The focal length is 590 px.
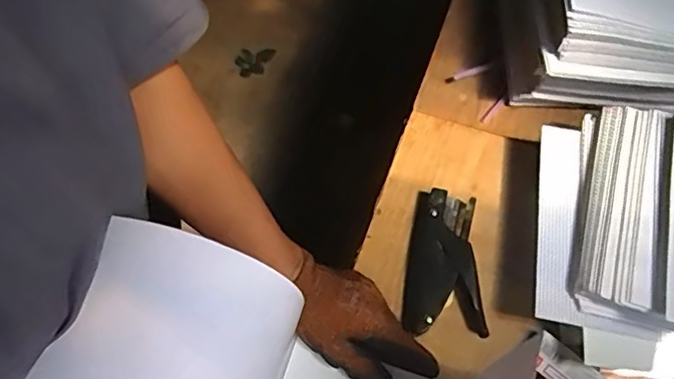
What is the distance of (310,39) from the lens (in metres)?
1.897

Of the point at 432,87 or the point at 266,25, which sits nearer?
the point at 432,87

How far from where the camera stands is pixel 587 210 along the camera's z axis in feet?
1.878

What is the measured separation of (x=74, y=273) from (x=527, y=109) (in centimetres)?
53.4

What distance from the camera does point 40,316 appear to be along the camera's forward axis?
0.329 m

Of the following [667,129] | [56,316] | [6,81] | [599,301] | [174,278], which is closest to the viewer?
[6,81]

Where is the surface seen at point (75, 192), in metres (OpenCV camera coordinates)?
(-0.139, 0.001, 0.315)

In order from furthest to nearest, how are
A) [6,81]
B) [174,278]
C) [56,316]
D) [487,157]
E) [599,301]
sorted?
[487,157], [599,301], [174,278], [56,316], [6,81]

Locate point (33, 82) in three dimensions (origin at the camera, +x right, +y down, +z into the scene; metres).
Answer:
(-0.140, -0.049, 0.273)

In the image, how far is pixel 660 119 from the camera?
582 millimetres

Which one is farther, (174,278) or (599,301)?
(599,301)

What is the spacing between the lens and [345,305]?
19.63 inches

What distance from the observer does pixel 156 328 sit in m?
0.373

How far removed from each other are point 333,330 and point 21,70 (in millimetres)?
315

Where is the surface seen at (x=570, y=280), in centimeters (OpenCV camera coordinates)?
(21.4, 8.3, 54.1)

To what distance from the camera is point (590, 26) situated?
0.579 metres

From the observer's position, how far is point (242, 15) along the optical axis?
6.325 ft

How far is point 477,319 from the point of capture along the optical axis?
566 mm

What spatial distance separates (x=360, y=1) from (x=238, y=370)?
195.6cm

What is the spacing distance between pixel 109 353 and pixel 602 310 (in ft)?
1.342

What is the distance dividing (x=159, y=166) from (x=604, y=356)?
41.1 cm

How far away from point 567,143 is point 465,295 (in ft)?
0.630
